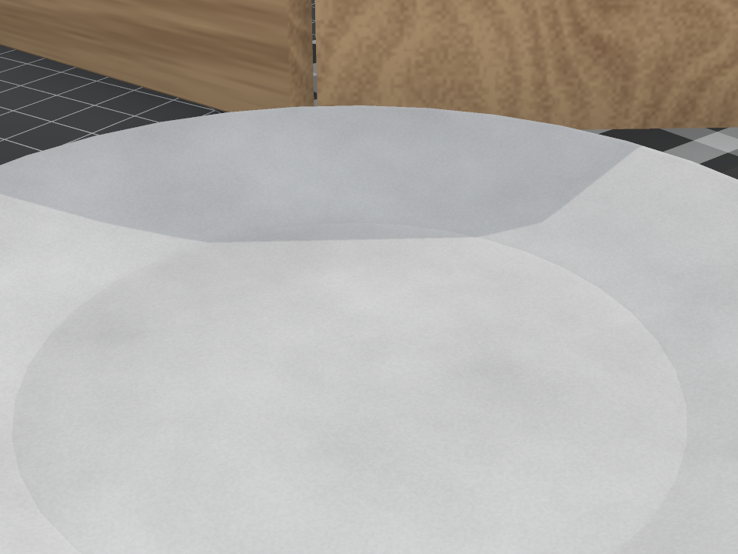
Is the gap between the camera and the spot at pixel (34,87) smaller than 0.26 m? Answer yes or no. no
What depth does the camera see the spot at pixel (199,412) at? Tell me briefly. Approximately 0.210 m.
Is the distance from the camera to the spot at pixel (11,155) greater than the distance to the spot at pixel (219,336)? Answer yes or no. yes
